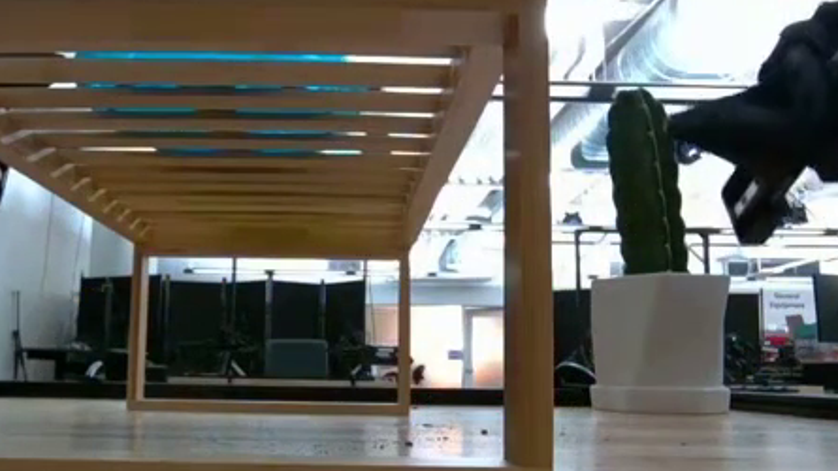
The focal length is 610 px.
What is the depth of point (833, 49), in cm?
38.4
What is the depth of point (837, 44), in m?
0.39
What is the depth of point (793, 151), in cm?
39.3
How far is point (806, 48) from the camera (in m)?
0.40
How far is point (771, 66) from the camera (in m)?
0.43
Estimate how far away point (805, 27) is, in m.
0.40
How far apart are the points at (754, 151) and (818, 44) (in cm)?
8.8
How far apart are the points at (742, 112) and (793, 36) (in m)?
0.09
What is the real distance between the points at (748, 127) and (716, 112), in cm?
2.1
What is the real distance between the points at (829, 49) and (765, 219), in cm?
10.8
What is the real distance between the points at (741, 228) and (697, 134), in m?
0.11
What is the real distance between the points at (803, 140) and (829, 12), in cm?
9.9
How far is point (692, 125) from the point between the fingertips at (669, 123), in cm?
1.4
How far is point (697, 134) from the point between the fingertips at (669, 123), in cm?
1.8
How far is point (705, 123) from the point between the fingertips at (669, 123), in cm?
2.1
